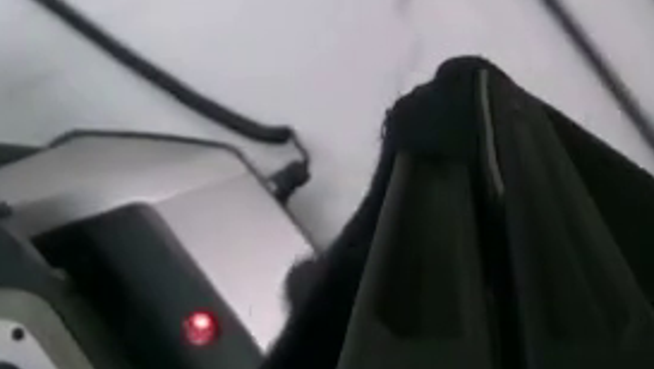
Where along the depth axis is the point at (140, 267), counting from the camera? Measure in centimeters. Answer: Around 71.5 cm
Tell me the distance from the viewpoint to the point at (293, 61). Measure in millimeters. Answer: Around 1031 mm
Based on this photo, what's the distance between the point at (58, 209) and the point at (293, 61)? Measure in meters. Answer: Around 0.410 m
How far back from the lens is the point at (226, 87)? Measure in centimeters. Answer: Around 101.9 cm
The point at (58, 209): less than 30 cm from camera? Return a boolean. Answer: False
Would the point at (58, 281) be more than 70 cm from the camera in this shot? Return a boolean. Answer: False
